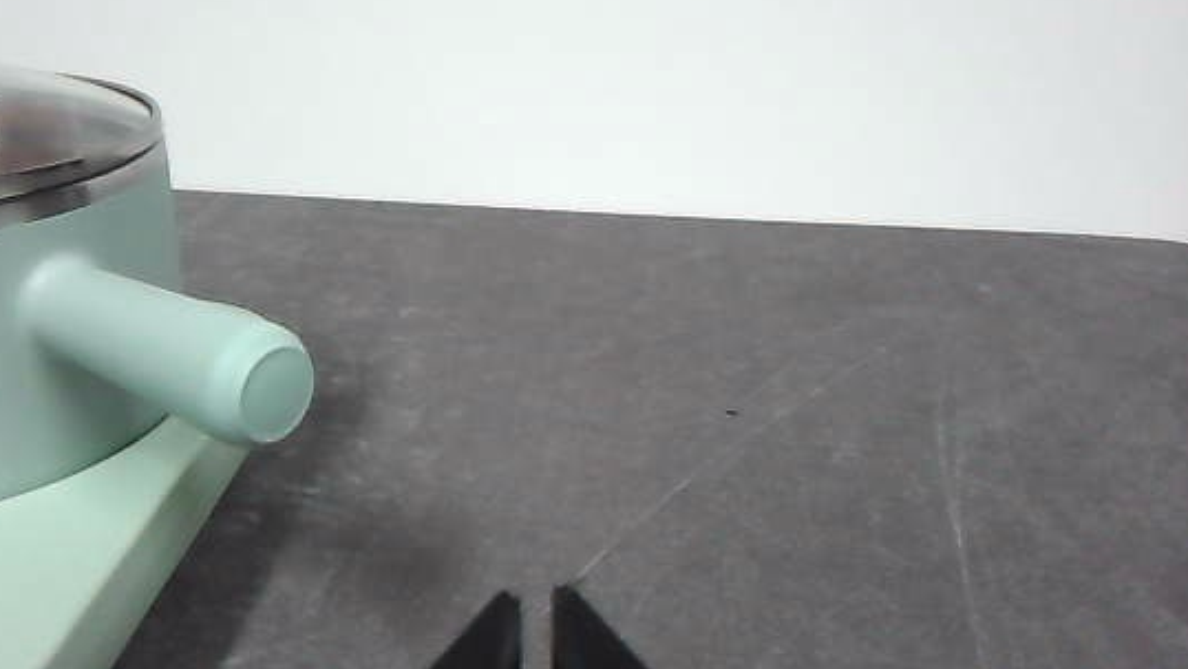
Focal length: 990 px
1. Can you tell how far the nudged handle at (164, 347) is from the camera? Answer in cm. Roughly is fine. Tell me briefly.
Approximately 24 centimeters.
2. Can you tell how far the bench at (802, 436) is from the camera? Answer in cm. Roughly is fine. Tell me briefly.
Approximately 44 centimeters.
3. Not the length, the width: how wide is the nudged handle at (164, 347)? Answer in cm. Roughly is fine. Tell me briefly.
About 3 centimeters across.
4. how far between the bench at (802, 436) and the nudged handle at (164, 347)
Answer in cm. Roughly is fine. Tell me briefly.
Best guess: 29 centimeters.
